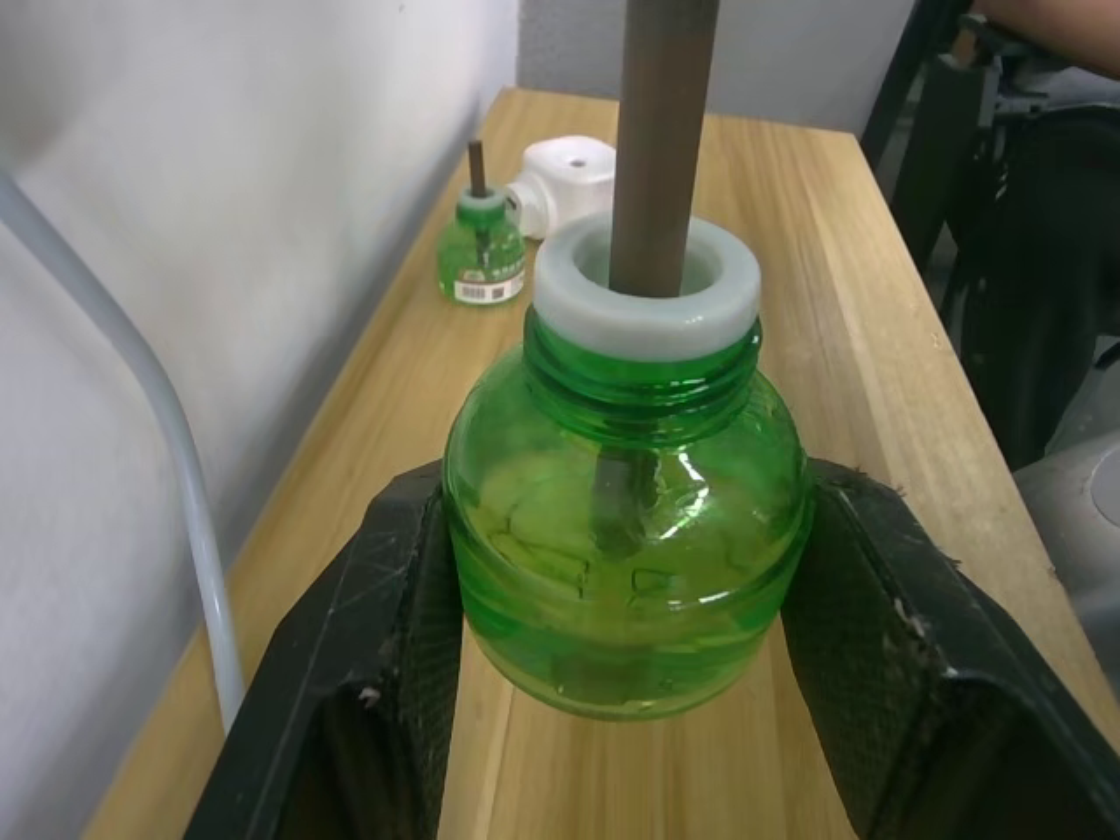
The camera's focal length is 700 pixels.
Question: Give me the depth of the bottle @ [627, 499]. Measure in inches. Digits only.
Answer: 2.8

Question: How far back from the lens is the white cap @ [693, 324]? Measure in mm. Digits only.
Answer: 61

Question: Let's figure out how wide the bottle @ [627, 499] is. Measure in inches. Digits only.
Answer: 1.6

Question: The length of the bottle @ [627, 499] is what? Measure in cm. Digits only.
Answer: 5.8

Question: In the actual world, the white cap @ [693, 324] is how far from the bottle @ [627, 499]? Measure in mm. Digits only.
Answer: 19

